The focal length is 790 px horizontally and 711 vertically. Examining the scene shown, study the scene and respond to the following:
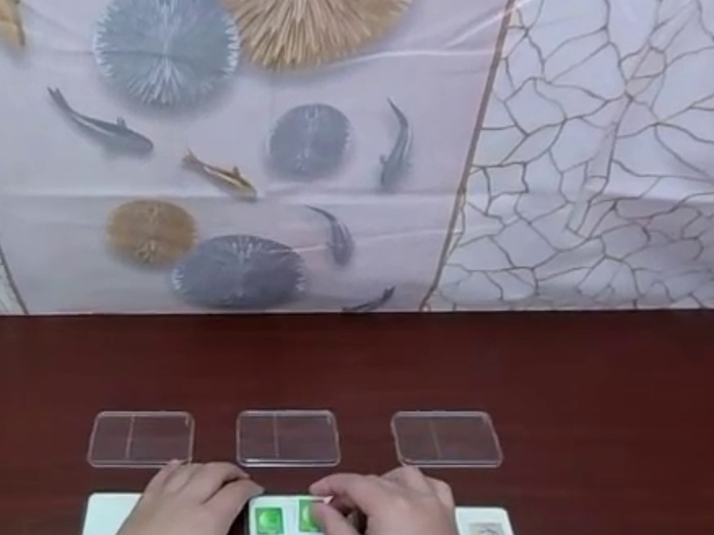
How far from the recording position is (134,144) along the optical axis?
23.34 inches

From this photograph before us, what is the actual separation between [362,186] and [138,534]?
13.34 inches

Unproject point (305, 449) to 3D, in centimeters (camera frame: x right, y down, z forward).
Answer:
(-4.2, 16.5, 63.6)

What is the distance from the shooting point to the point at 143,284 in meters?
0.709

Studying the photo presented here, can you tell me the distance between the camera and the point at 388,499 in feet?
1.668

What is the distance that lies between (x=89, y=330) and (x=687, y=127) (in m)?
0.552

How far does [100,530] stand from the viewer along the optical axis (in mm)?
541

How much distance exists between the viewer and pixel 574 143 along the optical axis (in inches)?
24.89

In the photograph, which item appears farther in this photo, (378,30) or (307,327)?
(307,327)

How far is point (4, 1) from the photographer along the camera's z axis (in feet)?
1.634

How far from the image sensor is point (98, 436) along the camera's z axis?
2.032 ft

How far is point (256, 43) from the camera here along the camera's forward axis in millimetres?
541

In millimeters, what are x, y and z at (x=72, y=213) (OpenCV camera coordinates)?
(-239, -52, 641)

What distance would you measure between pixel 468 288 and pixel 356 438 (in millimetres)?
198

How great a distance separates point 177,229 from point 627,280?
1.382 feet

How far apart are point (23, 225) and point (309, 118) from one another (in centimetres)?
26.9

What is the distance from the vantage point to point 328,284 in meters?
0.730

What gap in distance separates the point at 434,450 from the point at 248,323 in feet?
0.817

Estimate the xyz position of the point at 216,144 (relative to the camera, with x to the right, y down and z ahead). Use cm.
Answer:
(-10.8, -10.4, 59.7)
